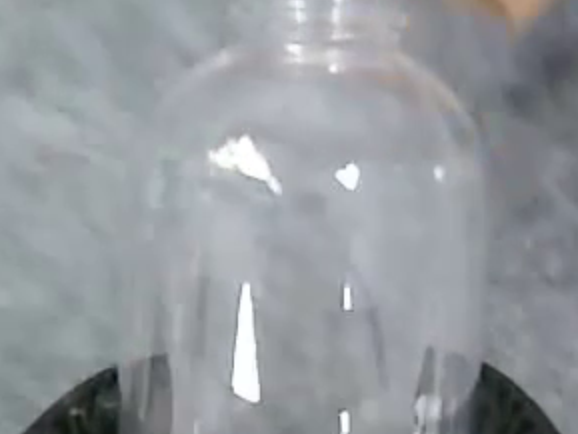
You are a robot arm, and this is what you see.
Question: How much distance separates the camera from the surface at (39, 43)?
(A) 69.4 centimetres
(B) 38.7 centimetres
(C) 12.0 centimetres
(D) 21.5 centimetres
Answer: (D)

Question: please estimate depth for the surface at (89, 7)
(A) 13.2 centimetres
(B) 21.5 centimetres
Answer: (B)

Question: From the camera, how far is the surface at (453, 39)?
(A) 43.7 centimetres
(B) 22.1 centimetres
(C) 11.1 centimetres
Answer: (B)

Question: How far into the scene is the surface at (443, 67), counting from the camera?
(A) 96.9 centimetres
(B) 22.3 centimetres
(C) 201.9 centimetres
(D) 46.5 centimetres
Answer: (B)

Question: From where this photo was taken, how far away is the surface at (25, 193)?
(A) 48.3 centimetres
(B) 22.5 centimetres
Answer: (B)

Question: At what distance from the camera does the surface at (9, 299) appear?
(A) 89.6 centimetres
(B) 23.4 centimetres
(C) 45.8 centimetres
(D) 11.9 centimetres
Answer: (B)

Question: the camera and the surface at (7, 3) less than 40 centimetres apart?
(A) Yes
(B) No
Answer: (A)

